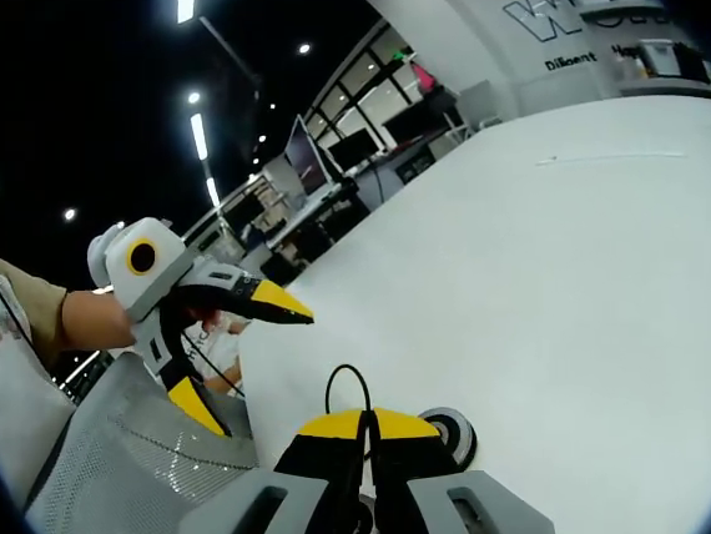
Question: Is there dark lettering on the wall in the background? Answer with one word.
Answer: Yes

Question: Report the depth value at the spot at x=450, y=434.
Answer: 11.2 centimetres.

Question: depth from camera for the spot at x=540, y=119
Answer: 58.0 centimetres.

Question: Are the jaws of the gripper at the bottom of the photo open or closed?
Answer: The jaws at the bottom are closed together.

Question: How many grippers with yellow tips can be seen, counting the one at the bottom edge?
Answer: Two grippers

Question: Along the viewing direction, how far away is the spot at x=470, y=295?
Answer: 22.1 centimetres.

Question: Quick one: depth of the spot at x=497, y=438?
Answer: 10.8 centimetres.

